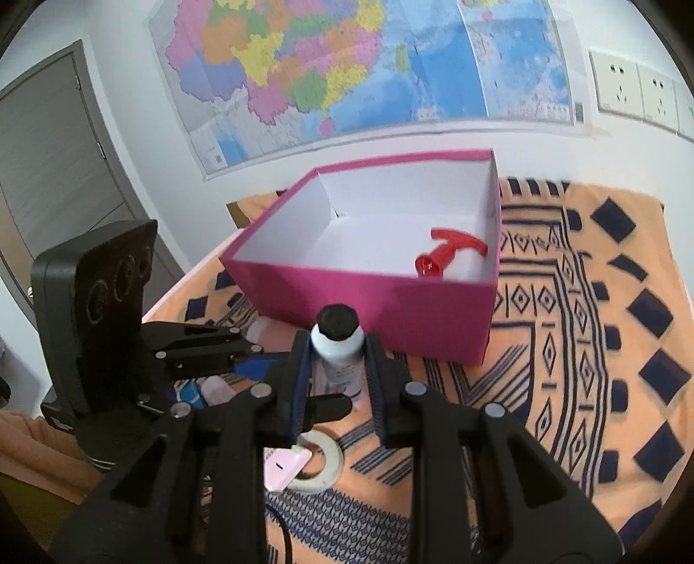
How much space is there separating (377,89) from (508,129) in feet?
0.66

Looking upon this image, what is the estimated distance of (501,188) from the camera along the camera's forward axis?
306mm

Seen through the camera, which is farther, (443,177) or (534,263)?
(443,177)

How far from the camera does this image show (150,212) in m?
1.18

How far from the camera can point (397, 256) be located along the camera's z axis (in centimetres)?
34.8

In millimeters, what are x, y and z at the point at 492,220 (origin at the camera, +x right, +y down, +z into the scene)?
(223, -75, 330)

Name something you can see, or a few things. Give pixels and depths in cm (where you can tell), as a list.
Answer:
- patterned table [586, 369]
- tape roll [323, 464]: 17.8 cm
- pink box [369, 300]: 20.5 cm

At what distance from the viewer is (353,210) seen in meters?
0.46

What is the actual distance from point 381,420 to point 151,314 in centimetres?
56.3

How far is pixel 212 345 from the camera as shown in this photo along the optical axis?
0.15 metres

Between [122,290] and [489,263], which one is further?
[489,263]

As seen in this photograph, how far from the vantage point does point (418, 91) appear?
306 mm

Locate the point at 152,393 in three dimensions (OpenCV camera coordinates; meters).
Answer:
(-0.090, 0.059, 0.098)

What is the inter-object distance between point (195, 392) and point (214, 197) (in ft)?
2.31

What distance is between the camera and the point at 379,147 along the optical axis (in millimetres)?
407

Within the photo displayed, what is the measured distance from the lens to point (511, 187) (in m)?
0.30

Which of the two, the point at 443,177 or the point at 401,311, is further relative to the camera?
the point at 443,177

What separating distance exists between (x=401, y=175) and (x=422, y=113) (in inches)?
4.08
